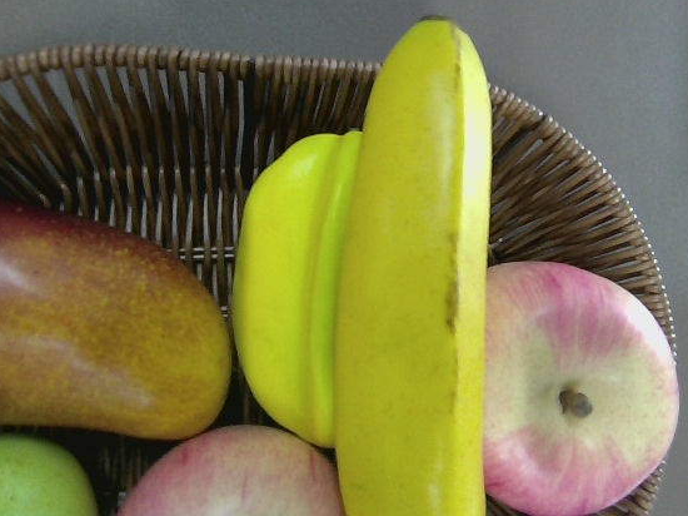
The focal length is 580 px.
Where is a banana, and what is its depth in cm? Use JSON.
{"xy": [410, 303], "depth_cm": 14.4}
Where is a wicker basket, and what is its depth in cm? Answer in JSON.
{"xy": [149, 140], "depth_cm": 20.9}
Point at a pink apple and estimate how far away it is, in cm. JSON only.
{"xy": [583, 387], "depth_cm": 17.5}
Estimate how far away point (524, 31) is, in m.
0.26
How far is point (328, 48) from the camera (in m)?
0.24
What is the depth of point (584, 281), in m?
0.18
